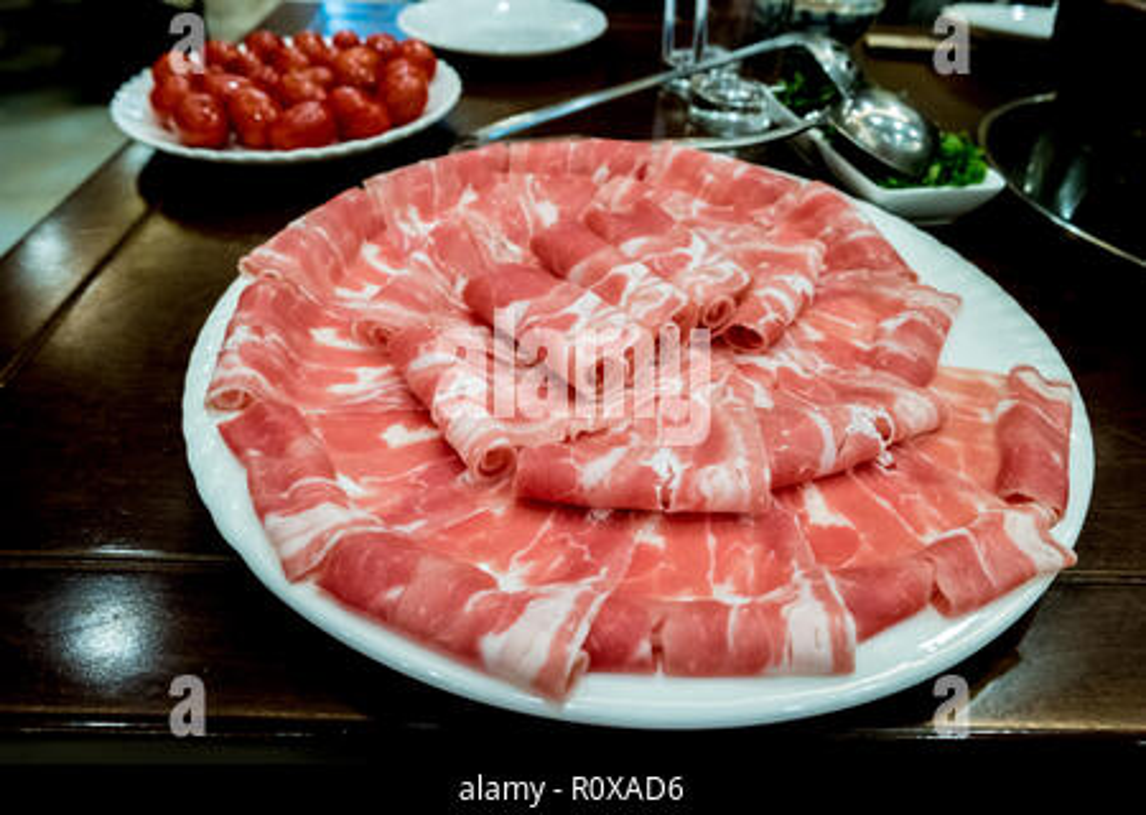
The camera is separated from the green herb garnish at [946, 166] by 22.2 inches.
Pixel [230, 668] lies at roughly 13.4 inches from the camera.
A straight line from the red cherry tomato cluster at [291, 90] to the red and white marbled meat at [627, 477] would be 14.6 inches long.
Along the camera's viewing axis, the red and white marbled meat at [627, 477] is 14.4 inches out.
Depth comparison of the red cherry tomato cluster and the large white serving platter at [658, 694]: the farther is the red cherry tomato cluster.
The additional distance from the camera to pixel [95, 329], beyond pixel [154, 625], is 4.7 inches.
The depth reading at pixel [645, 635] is 12.7 inches.
